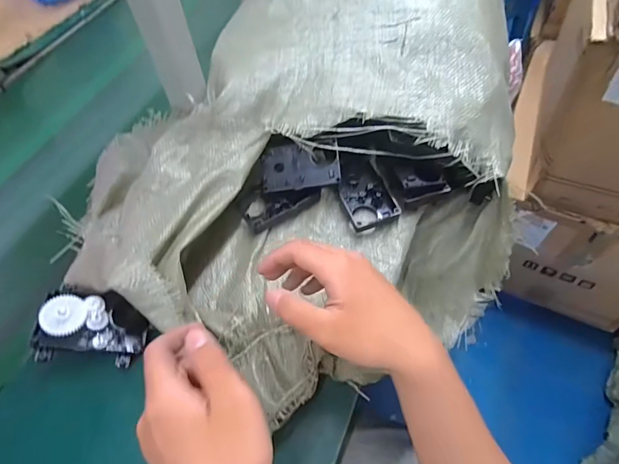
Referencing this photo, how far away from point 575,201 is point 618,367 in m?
0.587

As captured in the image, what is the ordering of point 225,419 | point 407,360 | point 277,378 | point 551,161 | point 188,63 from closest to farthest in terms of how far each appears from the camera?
point 225,419
point 407,360
point 277,378
point 188,63
point 551,161

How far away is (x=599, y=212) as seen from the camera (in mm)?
757

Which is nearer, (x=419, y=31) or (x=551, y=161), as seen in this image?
(x=419, y=31)

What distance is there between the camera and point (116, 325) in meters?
0.424

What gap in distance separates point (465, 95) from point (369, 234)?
0.218 m

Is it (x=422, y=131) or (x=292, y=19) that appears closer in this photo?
(x=422, y=131)

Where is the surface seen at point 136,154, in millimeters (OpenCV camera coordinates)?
(-234, -105, 536)

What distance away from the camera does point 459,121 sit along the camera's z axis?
0.492 meters

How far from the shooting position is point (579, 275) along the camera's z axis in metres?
0.875

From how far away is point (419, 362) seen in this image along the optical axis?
30.2cm

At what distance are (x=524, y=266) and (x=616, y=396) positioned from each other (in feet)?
1.396

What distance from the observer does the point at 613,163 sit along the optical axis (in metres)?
0.663

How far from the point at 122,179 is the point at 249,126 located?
7.47 inches

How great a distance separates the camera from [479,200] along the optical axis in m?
0.527

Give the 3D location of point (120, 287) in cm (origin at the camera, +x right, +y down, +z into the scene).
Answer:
(-17.7, 5.2, 37.1)

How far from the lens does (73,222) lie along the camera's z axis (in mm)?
504

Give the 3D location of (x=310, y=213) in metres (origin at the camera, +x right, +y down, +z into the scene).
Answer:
(0.002, -0.025, 0.519)

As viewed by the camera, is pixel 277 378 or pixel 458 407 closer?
pixel 458 407

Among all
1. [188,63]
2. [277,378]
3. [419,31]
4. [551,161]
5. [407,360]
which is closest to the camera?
[407,360]

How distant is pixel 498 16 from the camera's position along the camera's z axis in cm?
60.5

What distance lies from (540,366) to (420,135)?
0.877m

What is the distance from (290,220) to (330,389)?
21.4 cm
